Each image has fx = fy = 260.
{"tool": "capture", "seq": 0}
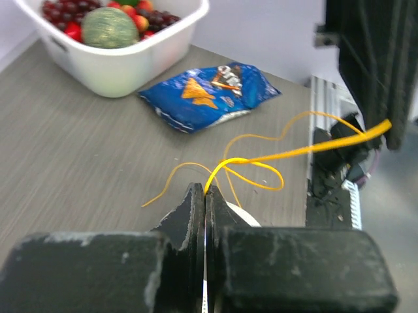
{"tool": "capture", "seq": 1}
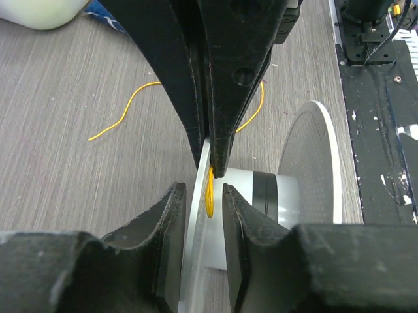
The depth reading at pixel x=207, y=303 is 27.7 cm.
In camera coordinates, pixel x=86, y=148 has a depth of 35.5 cm.
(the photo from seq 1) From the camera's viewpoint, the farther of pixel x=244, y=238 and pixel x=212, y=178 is pixel x=212, y=178.
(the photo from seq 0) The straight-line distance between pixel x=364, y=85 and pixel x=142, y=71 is 47.8 cm.
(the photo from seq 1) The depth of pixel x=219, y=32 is 7.6 cm.
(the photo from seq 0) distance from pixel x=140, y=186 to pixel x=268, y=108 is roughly 38.4 cm
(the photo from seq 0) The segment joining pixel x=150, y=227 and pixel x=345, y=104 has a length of 64.8 cm.
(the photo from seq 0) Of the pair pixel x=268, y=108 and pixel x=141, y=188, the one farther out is pixel x=268, y=108.
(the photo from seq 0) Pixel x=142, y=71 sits 54.1 cm from the camera.
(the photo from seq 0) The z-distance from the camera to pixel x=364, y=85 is 14.6 cm.
